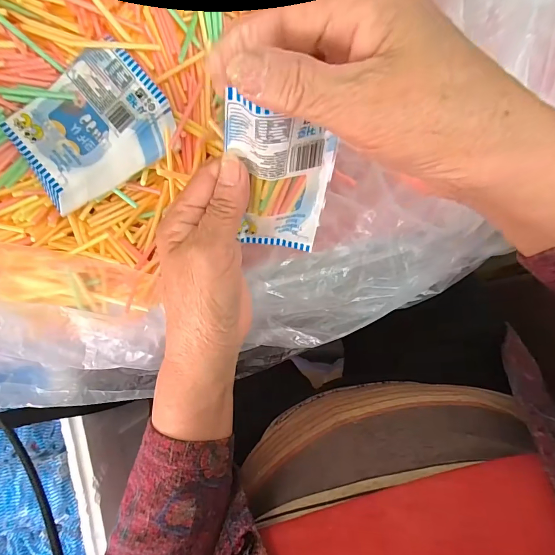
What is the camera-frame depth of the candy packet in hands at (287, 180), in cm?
21.6
